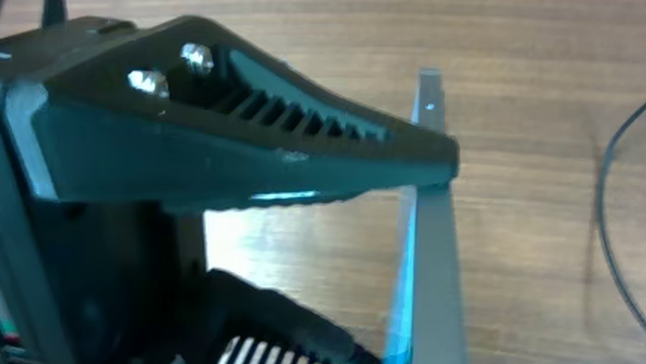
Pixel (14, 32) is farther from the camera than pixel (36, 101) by 18.2in.
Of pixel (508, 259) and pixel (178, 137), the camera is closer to pixel (178, 137).
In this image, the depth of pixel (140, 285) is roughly 5.5in.
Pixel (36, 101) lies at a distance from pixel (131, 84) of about 0.6in.
